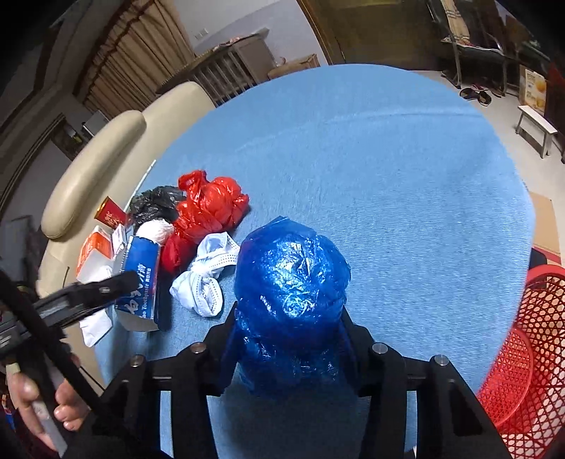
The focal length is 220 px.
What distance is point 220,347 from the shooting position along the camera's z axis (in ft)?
0.256

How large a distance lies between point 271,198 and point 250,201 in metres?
0.026

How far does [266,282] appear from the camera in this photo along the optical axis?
0.091m

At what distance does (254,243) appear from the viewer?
102mm

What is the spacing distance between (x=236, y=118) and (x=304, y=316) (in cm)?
46.2

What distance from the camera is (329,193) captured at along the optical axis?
179 millimetres

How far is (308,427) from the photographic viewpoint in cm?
9.6

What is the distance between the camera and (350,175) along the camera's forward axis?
18.0cm

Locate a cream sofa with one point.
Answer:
[106,156]

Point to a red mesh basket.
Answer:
(522, 346)

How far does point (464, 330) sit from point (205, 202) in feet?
0.719

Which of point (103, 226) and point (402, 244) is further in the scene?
point (103, 226)

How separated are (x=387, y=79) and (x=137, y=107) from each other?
3821 millimetres

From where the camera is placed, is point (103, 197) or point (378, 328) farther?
point (103, 197)

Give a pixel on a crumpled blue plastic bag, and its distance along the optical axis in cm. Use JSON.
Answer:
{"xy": [292, 290], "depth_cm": 8.9}

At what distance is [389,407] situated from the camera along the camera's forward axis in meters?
0.045

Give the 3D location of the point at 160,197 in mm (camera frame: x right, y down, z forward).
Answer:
(-177, -73, 266)

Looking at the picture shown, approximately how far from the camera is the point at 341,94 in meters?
0.277

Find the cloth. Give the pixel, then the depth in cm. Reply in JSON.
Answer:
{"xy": [388, 176], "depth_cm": 16.1}

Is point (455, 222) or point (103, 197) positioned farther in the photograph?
point (103, 197)

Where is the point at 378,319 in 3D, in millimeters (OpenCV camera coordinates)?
(54, 41, 115)
